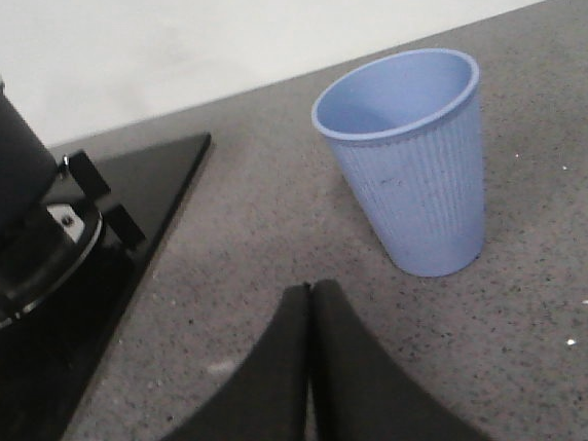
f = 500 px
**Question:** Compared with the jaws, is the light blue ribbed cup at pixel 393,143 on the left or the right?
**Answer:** Right.

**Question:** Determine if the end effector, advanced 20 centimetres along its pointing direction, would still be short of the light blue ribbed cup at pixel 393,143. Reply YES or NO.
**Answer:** NO.

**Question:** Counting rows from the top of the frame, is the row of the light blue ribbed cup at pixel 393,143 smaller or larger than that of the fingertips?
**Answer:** Smaller.

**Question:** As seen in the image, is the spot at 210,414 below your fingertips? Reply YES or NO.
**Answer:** YES.

